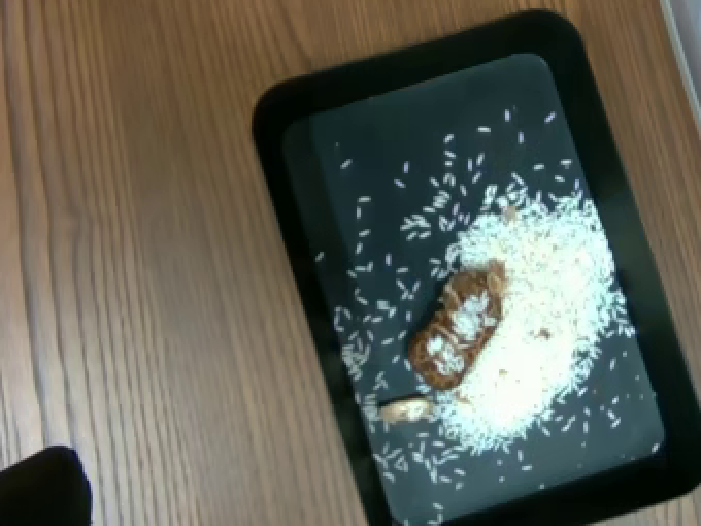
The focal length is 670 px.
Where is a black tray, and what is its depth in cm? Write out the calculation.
Location: (363, 116)
Opposite edges: (315, 341), (645, 241)
Span in pixels = sqrt((645 - 315)^2 + (341 - 241)^2) = 345 px
Real span: about 19.8 cm
Distance from the camera = focal length * real span / span in pixels = 670 * 19.8 / 345 = 38.5 cm
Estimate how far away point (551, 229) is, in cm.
39.4
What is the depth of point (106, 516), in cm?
38.3
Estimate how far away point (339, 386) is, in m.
0.384
